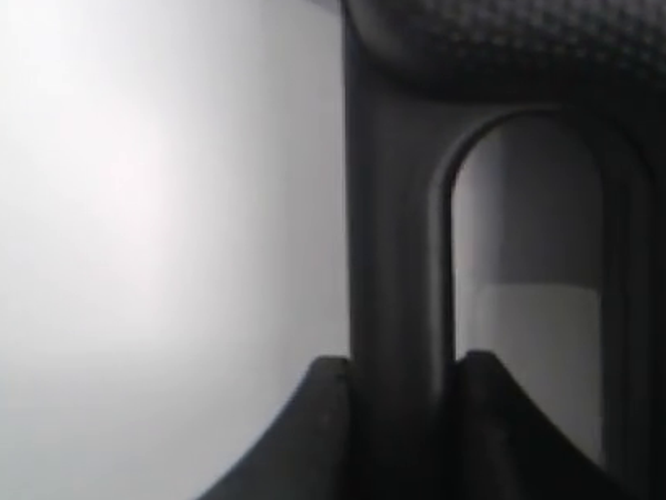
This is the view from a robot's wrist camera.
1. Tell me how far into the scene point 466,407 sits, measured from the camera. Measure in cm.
Around 9.9 cm
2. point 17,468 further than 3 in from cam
Yes
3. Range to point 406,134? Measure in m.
Around 0.099 m
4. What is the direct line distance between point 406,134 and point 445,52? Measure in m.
Around 0.016 m
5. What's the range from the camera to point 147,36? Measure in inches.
Around 5.6 in
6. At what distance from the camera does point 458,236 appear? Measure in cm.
Around 14.0 cm
